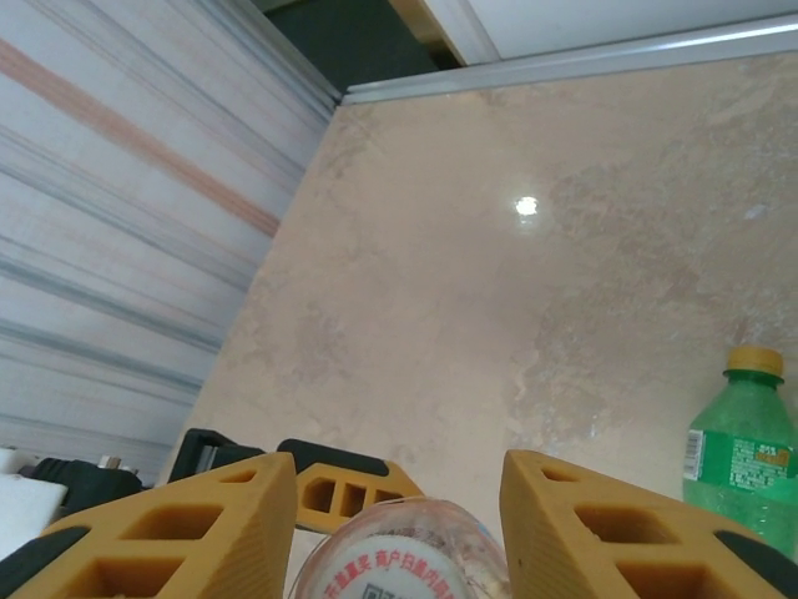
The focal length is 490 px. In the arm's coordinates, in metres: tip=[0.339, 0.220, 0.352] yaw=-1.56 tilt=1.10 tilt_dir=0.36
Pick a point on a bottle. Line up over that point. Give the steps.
Bottle: at (741, 439)
Going straight down, the gripper lands at: (681, 551)
Gap right in the picture ≈ 0.055 m
Gap up in the picture ≈ 0.054 m
Picture right, in the arm's axes = (cos(yaw), sin(yaw)) = (cos(-1.56), sin(-1.56)) = (0.011, -1.000)
Picture up, in the arm's axes = (-sin(yaw), cos(yaw)) = (1.000, 0.011)
Move = gap right · picture right + gap up · picture up = 0.055 · (0.011, -1.000) + 0.054 · (1.000, 0.011) = (0.055, -0.054) m
Target = tip + move = (0.339, 0.220) + (0.055, -0.054) = (0.394, 0.166) m
Distance to move = √(0.055² + (-0.054)²) = 0.077 m
Lined up before moving (within 0.02 m)? 0.077 ≥ 0.02, so no
